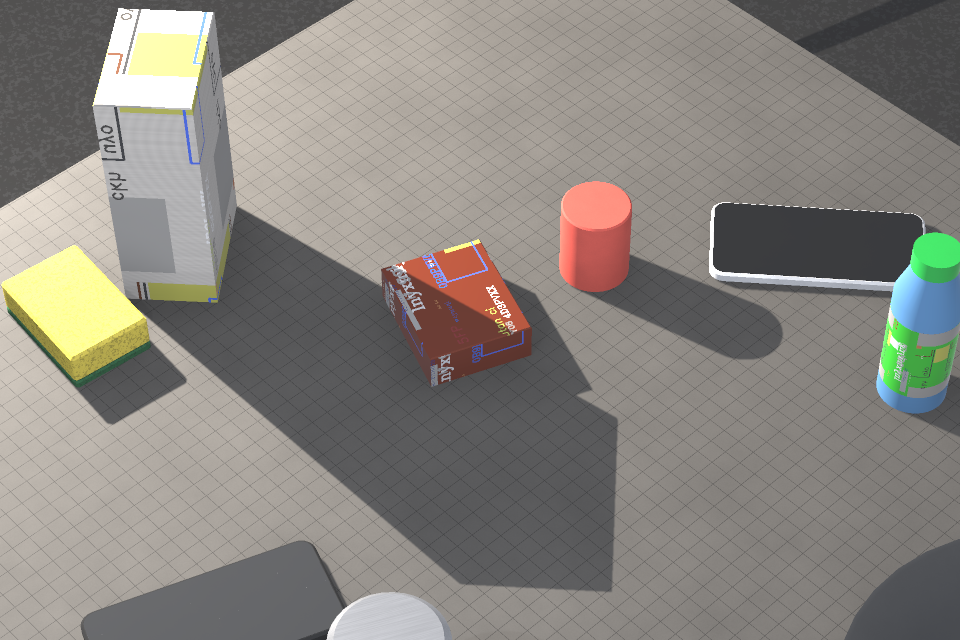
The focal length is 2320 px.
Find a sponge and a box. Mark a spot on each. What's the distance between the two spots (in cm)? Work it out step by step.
Sponge: pixel (76, 316), depth ≈ 149.4 cm
Box: pixel (456, 312), depth ≈ 149.6 cm
Difference across the image ≈ 24.5 cm
Depth difference = 149.6 - 149.4 = 0.2 cm
Distance = √(difference across the image² + depth difference²) = √(24.5² + 0.2²) = 24.5 cm
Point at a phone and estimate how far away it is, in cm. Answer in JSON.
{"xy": [231, 603], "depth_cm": 136.5}
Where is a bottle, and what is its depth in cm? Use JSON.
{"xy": [922, 327], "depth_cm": 141.4}
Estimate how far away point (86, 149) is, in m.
2.787
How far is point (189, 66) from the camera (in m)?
1.440
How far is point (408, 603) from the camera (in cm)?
122.5
